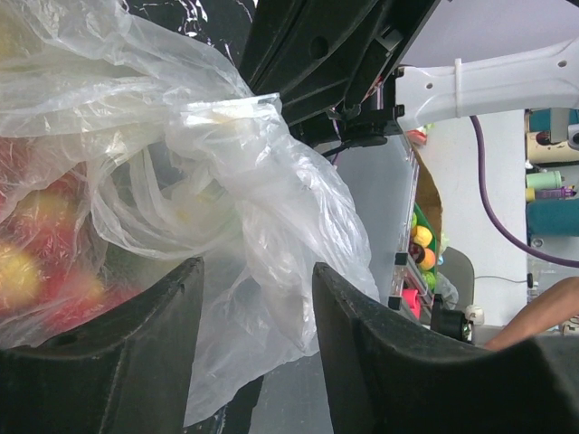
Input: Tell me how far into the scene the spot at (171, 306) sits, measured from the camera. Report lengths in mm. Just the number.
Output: 97
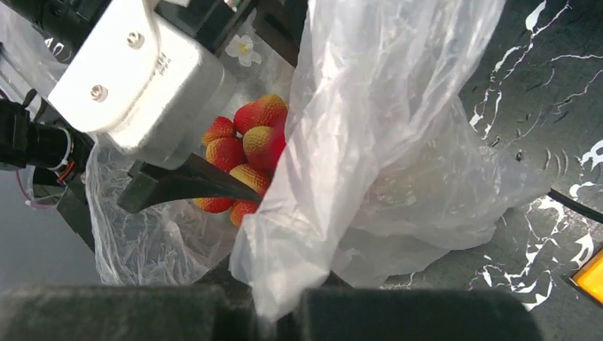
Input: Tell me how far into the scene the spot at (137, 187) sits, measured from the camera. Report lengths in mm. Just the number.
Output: 175
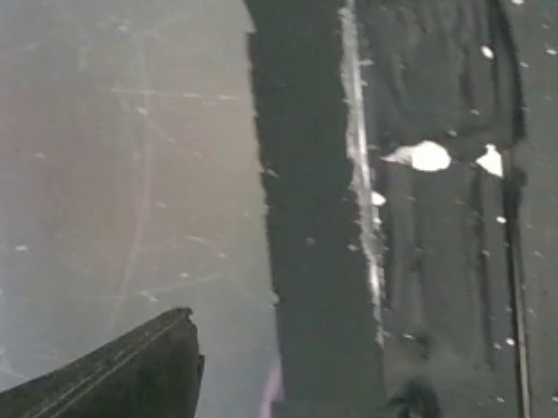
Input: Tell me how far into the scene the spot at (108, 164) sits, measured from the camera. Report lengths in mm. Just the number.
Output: 430
